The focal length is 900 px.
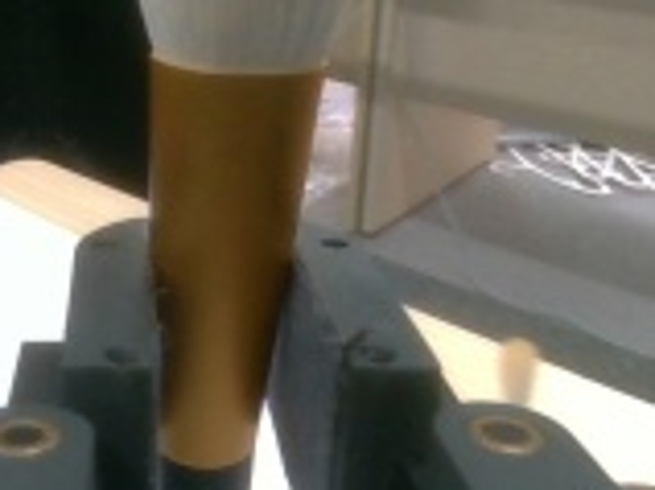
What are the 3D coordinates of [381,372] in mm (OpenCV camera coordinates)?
(4, 11, 78)

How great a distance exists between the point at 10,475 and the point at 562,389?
0.485 meters

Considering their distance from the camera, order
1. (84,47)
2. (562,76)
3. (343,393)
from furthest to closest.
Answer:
1. (562,76)
2. (84,47)
3. (343,393)

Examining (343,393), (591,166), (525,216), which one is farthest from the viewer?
(591,166)

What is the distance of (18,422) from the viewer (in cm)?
6.9

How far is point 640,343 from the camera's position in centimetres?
176.2

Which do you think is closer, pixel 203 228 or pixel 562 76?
pixel 203 228

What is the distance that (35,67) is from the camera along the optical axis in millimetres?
1520

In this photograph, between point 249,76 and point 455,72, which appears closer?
point 249,76

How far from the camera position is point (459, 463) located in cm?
7.2

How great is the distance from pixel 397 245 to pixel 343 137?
0.448 m

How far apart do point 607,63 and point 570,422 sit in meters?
1.260

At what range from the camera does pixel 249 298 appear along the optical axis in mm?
96

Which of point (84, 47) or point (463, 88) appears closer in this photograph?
point (84, 47)

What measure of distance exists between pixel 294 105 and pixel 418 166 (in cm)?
201.6

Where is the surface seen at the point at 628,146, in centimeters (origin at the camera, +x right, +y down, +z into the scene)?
(50.0, -17.1, 168.3)

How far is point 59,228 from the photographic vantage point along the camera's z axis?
59.8 cm

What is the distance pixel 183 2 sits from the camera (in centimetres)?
8.3

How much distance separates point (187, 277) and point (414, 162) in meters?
1.996

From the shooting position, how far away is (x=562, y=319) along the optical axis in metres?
1.812

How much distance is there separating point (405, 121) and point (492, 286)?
386 mm

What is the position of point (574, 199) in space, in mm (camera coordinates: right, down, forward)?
(551, -106, 2243)

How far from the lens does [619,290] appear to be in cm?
191.3
